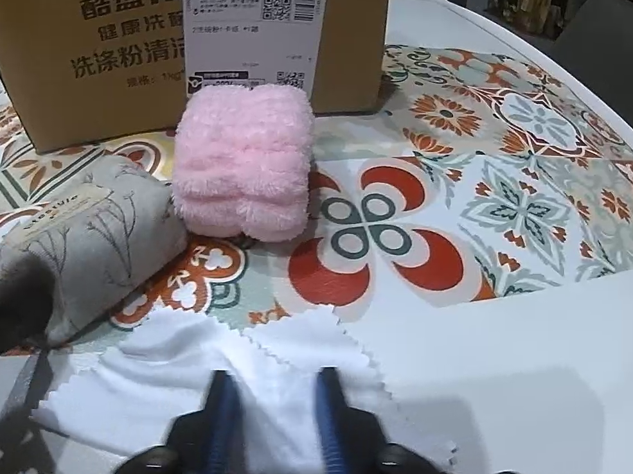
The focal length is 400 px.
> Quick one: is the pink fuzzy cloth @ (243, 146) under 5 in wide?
yes
